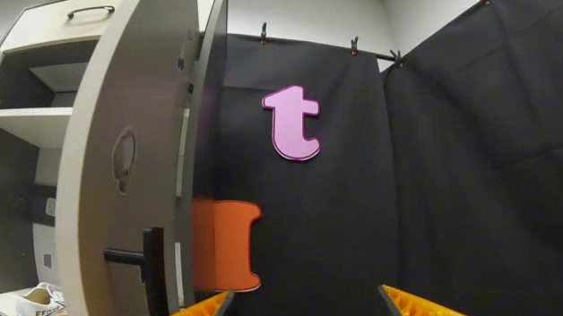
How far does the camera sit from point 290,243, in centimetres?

78 cm

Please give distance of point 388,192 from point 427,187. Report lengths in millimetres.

128 mm

